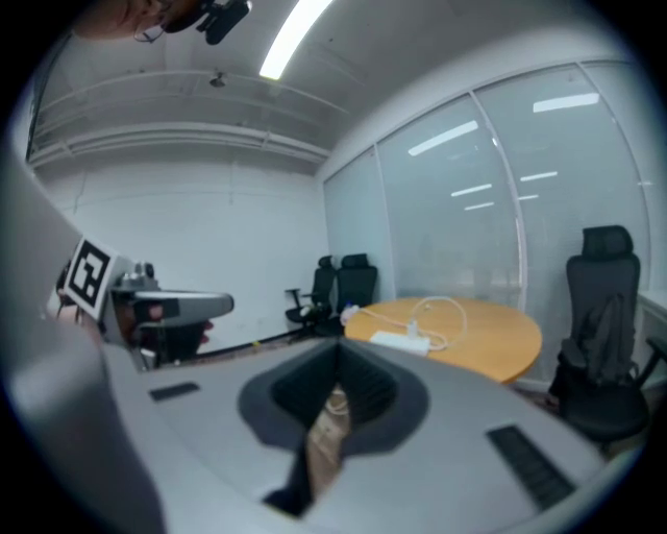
1. how much farther is pixel x=198, y=285 compared to the strip located at x=401, y=341
A: 0.5 metres B: 0.2 metres C: 0.1 metres D: 1.0 metres
D: 1.0 metres
2. please estimate depth for pixel x=215, y=155
A: 0.7 metres B: 1.6 metres C: 0.3 metres
B: 1.6 metres
3. In the actual world, pixel x=218, y=150 is how far from the strip located at x=401, y=341?
A: 0.9 metres B: 2.9 metres C: 0.5 metres D: 1.6 metres
B: 2.9 metres
